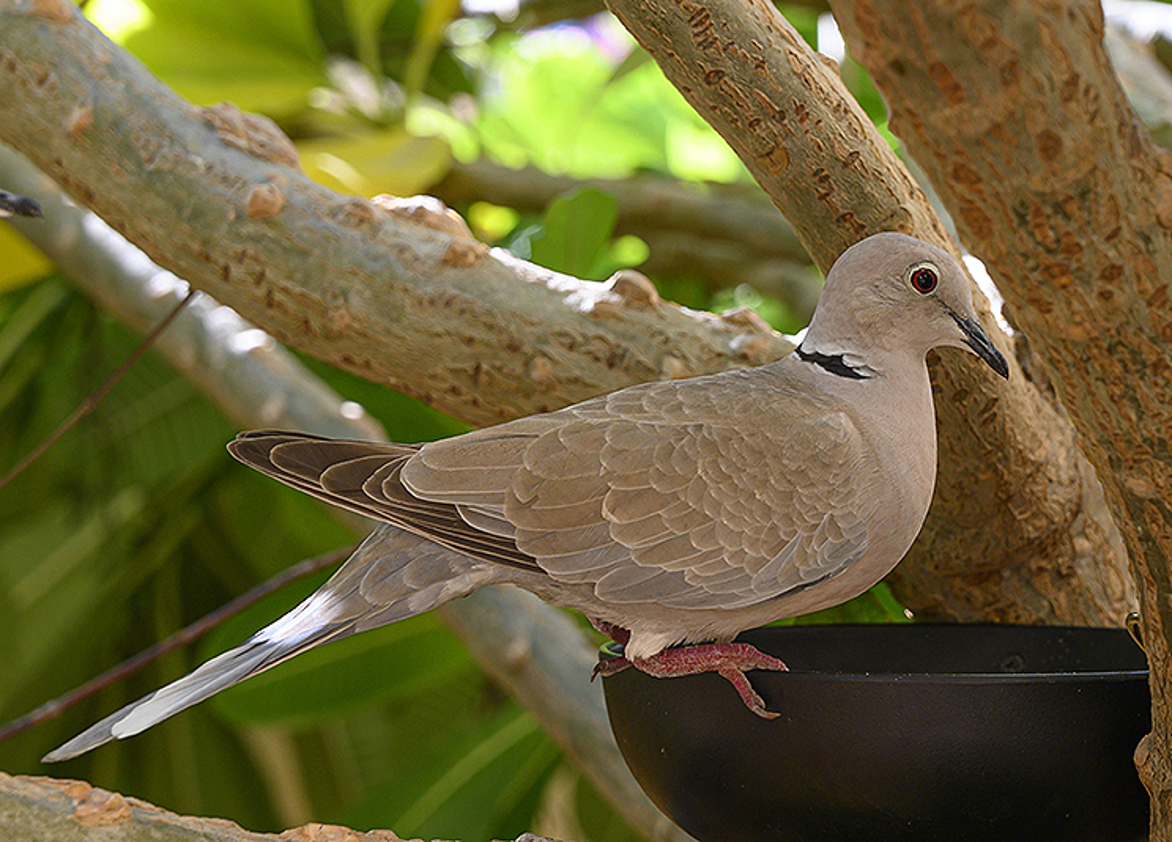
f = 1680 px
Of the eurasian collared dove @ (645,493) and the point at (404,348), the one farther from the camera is the point at (404,348).
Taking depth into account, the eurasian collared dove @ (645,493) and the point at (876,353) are 8.3 centimetres apart.
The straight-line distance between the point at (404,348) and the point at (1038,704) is 25.5 centimetres.
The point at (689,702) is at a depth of 47.6 centimetres.
